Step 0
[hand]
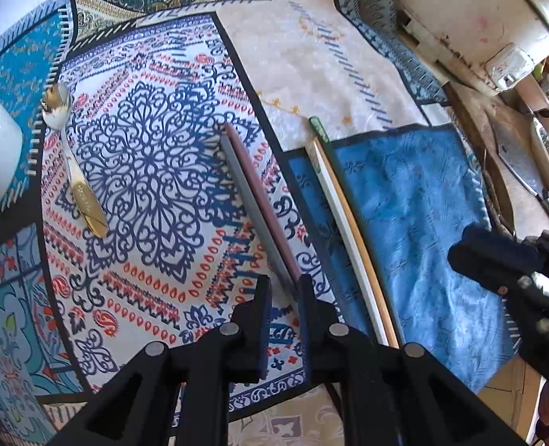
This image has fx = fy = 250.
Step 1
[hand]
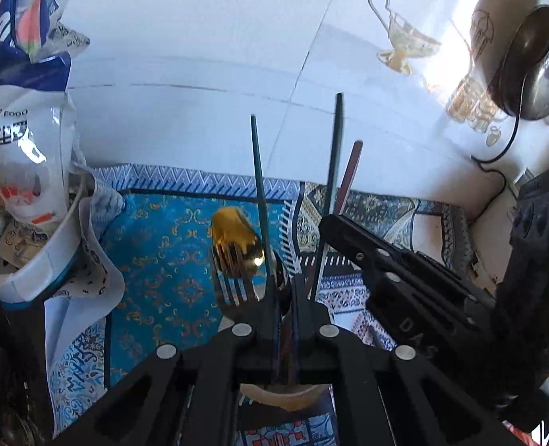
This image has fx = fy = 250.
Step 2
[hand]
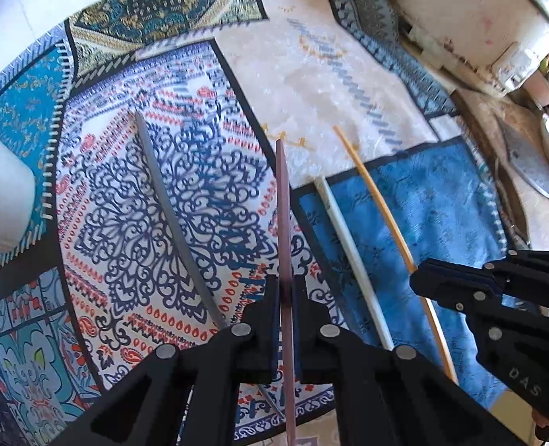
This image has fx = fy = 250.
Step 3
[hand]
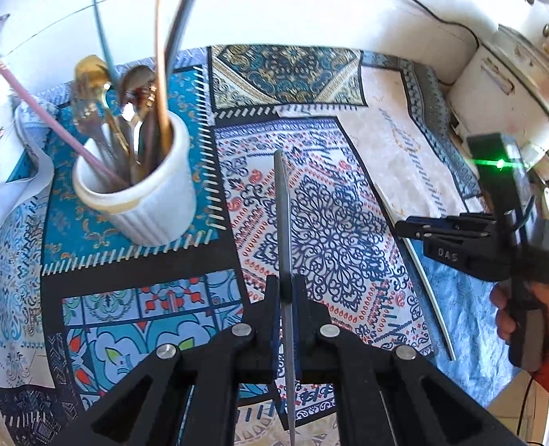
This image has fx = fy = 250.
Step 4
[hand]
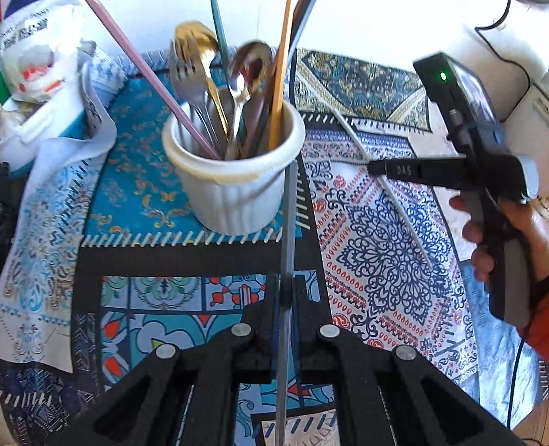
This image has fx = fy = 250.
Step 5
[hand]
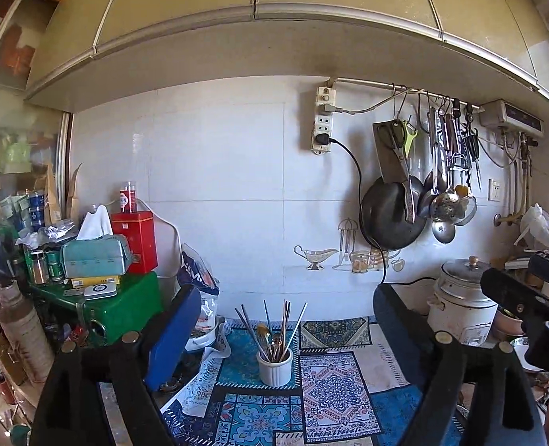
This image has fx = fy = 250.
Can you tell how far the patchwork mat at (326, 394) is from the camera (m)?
around 0.499 metres
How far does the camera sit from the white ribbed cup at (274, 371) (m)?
around 0.526 metres
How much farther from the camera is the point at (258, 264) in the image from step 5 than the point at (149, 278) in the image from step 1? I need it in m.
0.501 metres
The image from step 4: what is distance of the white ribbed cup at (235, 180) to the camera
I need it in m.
around 0.128 metres
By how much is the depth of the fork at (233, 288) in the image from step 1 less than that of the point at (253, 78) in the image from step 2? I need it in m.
0.030 metres
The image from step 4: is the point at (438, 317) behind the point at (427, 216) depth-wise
no
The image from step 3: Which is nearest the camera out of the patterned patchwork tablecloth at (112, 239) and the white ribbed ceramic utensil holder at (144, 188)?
the white ribbed ceramic utensil holder
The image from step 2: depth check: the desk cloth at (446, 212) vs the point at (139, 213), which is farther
the desk cloth at (446, 212)
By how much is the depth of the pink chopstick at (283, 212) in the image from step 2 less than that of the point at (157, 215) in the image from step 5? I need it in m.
0.608 metres
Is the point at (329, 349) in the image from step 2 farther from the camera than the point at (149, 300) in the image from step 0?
no
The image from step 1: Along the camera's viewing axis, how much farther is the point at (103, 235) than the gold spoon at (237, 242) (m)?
around 0.080 metres
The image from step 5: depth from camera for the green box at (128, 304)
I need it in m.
around 0.544 metres
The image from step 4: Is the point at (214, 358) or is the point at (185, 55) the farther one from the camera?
the point at (185, 55)
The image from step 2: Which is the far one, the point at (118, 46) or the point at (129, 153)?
the point at (118, 46)
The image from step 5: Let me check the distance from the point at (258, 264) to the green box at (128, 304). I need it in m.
around 0.409 metres
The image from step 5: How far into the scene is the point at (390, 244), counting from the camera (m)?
around 0.661 metres
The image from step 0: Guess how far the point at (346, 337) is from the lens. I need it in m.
around 0.072 metres
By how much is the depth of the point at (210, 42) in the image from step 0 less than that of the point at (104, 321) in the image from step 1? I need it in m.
0.030 metres
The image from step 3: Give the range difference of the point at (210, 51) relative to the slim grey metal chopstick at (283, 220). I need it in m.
around 0.133 metres
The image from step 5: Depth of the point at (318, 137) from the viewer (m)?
around 0.640 metres
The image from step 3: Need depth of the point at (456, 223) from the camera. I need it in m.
around 0.199 metres
